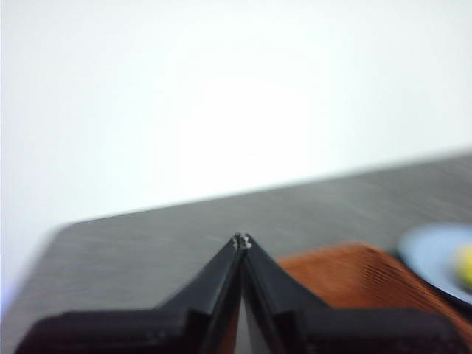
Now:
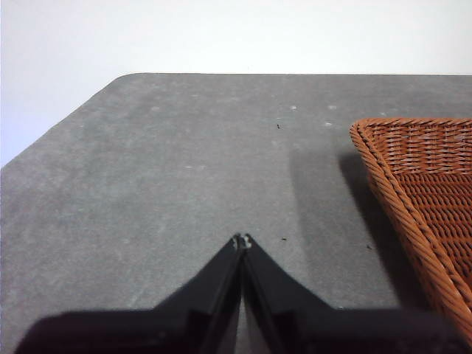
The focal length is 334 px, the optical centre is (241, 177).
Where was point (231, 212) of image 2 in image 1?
out of view
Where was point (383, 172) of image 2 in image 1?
hidden
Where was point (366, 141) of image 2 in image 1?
hidden
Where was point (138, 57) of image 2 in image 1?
[63, 210]
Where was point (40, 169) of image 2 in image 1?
out of view
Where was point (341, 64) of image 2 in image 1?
[243, 182]
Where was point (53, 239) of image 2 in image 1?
out of view
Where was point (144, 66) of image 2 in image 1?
[70, 216]
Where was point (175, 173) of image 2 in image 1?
hidden
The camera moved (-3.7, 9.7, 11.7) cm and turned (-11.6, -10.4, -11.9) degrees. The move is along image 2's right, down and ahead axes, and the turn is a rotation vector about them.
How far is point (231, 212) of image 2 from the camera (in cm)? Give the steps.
Same point in image 1: out of view, so can't triangulate
Depth by eye ≈ 32.8 cm
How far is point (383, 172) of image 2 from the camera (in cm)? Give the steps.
Same point in image 1: hidden, so can't triangulate
Depth by eye ≈ 27.9 cm
